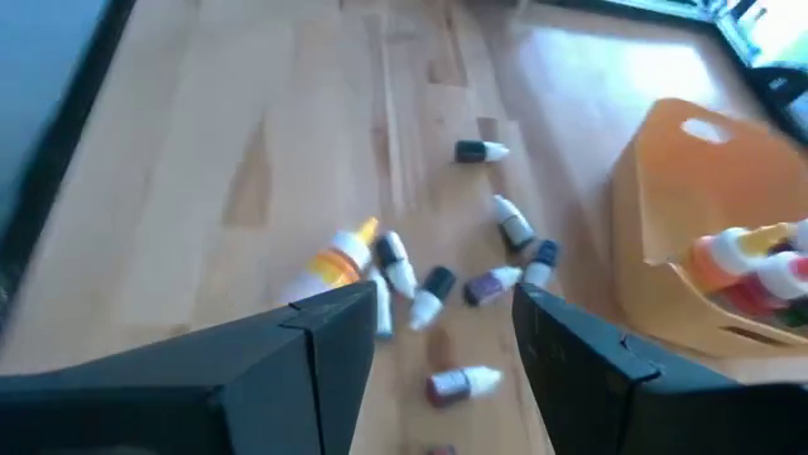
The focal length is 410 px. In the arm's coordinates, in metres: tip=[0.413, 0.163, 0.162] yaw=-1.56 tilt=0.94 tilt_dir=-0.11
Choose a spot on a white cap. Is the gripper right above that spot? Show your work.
White cap: pixel (484, 377)
Spot straight below the gripper: (382, 407)
Gap right in the image ≈ 0.063 m
Gap up in the image ≈ 0.017 m
Image right, in the arm's axes = (cos(yaw), sin(yaw)) = (cos(-1.56), sin(-1.56)) = (0.011, -1.000)
Image up, in the arm's axes = (-sin(yaw), cos(yaw)) = (1.000, 0.011)
Move = gap right × image right + gap up × image up = 0.063 × (0.011, -1.000) + 0.017 × (1.000, 0.011) = (0.018, -0.063) m
Goal = tip + move = (0.413, 0.163) + (0.018, -0.063) = (0.431, 0.100) m
Length of the move = √(0.018² + (-0.063)²) = 0.066 m
Lined up (within 0.02 m)? 0.066 ≥ 0.02, so no
